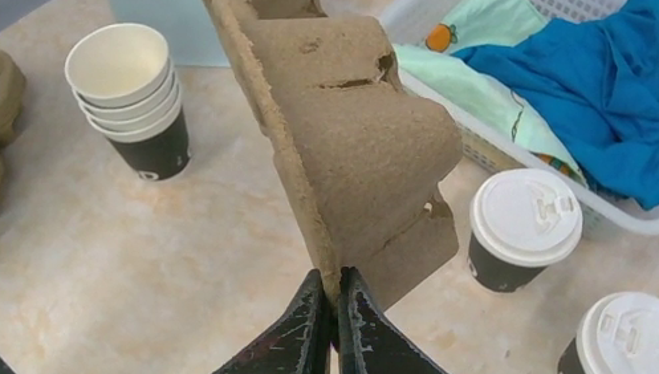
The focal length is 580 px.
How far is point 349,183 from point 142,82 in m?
0.46

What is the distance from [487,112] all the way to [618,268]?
0.21 m

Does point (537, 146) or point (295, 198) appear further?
point (537, 146)

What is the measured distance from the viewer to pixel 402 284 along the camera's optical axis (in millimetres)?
165

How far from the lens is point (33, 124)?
678 mm

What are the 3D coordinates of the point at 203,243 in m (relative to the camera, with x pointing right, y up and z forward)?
(-0.128, -0.058, 0.591)

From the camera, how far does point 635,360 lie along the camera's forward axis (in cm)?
40.0

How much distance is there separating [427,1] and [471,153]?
0.585ft

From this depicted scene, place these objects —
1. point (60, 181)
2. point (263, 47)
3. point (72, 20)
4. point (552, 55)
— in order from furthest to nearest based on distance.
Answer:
point (72, 20) → point (60, 181) → point (552, 55) → point (263, 47)

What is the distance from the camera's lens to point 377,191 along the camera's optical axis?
133mm

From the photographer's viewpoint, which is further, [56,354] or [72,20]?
[72,20]

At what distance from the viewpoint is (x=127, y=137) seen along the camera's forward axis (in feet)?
1.76

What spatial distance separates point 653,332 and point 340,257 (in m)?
0.37

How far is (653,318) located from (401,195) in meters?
0.37

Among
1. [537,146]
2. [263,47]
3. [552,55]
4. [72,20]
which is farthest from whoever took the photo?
[72,20]

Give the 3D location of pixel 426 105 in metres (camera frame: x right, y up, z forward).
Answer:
(0.025, 0.021, 0.149)

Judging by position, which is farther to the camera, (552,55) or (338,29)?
(552,55)

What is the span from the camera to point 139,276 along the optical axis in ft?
1.88

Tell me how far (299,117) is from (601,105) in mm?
513

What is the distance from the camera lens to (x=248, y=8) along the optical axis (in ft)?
0.58

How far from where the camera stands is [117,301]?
1.838 ft

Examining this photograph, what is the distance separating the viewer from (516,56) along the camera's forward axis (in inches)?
22.94

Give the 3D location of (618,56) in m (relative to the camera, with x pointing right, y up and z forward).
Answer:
(0.286, 0.129, 0.556)
